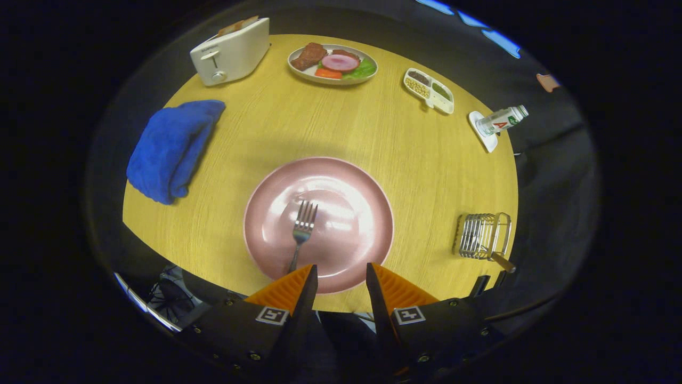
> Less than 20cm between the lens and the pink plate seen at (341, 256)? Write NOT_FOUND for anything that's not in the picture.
no
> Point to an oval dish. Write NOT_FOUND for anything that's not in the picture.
(332, 81)
